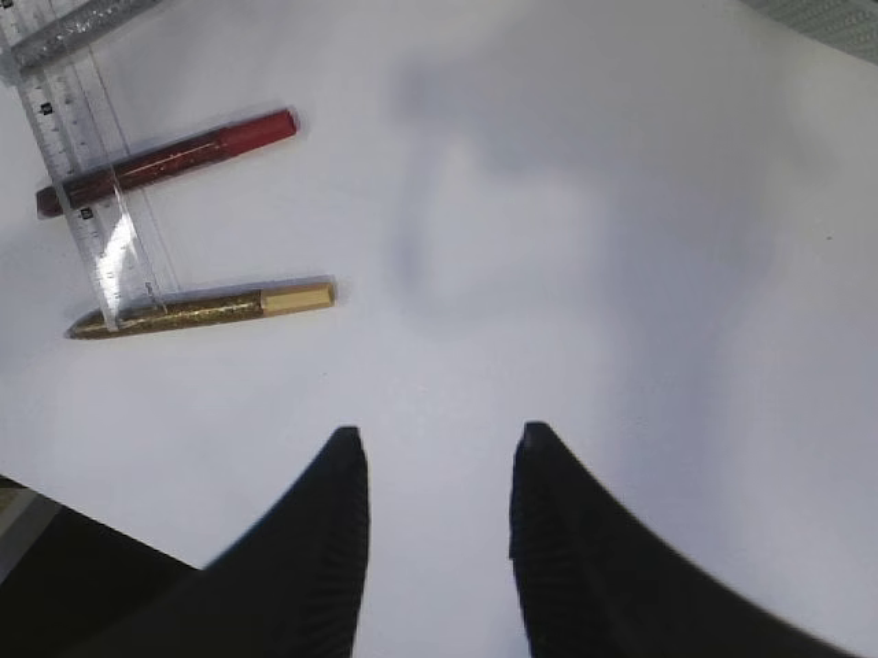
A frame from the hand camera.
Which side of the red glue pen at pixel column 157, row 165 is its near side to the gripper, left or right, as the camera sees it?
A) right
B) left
A) right
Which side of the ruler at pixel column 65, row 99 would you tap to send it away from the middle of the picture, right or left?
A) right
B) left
A) right
